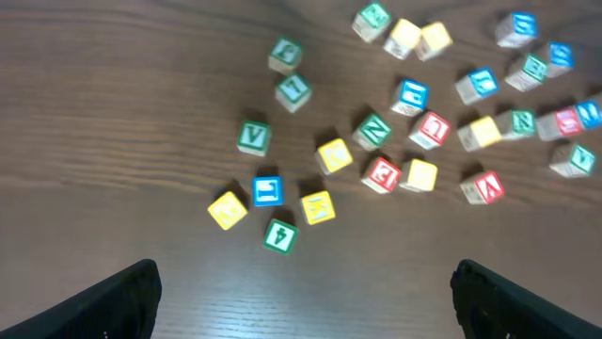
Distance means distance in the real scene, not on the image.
Prompt: How much is the distance from point [50, 193] to point [129, 88]? Roughly is fine.
Response: 14 centimeters

Prompt: So how far away from us is point [237, 314] in this picture? Roughly is fine.
Response: 34 centimeters

Prompt: Tell me how far into the scene point [418, 83] sits, measured from the camera. Roughly is fine.
Response: 36 centimeters

Prompt: Please report the distance between the lens and point [506, 190]. Roughly is fine.
Response: 39 centimeters

